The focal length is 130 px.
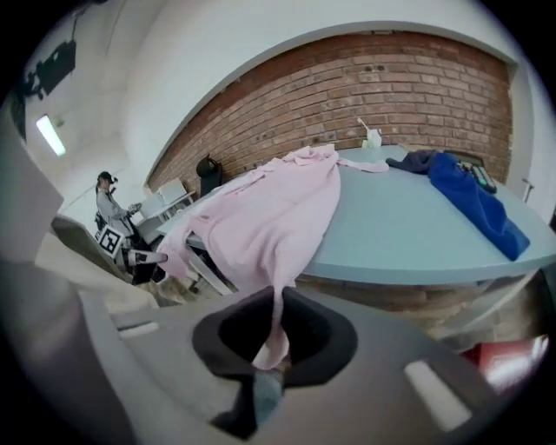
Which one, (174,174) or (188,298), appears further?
(174,174)

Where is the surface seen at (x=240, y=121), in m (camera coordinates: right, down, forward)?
(-0.292, -0.756, 0.822)

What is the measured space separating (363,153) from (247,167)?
86.9cm

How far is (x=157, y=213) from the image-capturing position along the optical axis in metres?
1.286

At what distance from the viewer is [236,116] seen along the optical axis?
31.86 inches

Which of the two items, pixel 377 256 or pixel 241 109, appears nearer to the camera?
pixel 377 256

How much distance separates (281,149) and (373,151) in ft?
1.925

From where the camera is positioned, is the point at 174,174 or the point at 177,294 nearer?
the point at 177,294

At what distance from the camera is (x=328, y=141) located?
27.11 inches

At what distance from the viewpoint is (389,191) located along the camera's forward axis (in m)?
0.186

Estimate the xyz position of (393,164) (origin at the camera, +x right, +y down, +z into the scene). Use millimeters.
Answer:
(289, -145, 255)

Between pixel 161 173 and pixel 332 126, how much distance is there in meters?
2.729

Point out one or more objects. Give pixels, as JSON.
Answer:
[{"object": "garment", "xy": [279, 201]}]

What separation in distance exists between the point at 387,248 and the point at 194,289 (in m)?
1.530

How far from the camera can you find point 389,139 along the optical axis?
1.723 ft

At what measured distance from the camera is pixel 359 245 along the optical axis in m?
0.136

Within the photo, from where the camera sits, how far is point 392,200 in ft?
0.545

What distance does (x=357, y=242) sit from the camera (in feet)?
0.455
